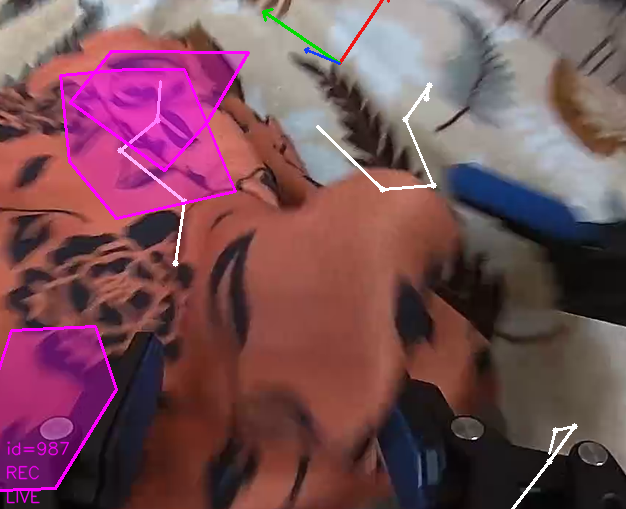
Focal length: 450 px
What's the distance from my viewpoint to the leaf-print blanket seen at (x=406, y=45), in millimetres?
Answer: Measured from the camera, the leaf-print blanket seen at (x=406, y=45) is 333 mm away.
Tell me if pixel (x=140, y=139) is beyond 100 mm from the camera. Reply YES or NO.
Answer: YES
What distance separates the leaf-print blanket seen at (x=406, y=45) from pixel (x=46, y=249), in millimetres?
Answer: Between the leaf-print blanket seen at (x=406, y=45) and pixel (x=46, y=249), the distance is 307 mm.
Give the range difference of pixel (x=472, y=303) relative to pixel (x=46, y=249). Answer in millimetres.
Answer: Along the optical axis, pixel (x=472, y=303) is offset behind pixel (x=46, y=249) by 70 mm.
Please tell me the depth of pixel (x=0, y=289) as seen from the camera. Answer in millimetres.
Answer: The picture puts pixel (x=0, y=289) at a depth of 138 mm.
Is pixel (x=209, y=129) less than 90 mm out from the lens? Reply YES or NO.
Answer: NO
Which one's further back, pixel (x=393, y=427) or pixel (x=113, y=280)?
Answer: Looking at pixel (x=393, y=427) and pixel (x=113, y=280), the one further back is pixel (x=113, y=280).
